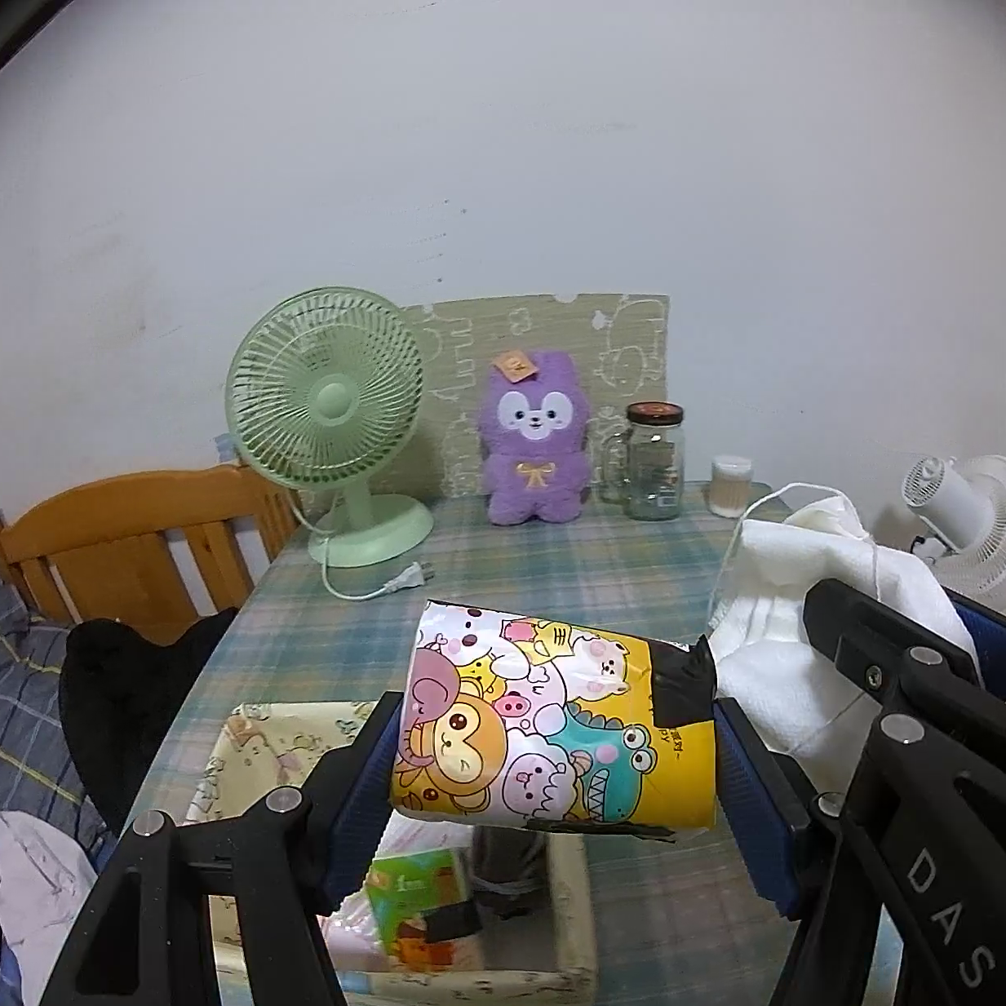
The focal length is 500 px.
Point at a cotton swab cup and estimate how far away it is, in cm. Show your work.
Pixel: (730, 485)
Opposite edges: (726, 518), (734, 455)
Size in the image = sqrt((734 - 726)^2 + (518 - 455)^2) = 64 px
Physical size: about 8.2 cm
Depth = focal length * physical size / size in the image = 500 * 8.2 / 64 = 64.1 cm
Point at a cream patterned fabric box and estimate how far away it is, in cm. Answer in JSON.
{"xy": [567, 922], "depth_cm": 15.6}
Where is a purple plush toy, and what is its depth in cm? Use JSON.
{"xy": [534, 440], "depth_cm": 58.6}
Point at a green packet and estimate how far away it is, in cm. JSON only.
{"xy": [408, 897], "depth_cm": 19.6}
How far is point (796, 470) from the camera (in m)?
0.733
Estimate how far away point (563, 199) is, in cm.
50.9
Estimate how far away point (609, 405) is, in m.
0.665
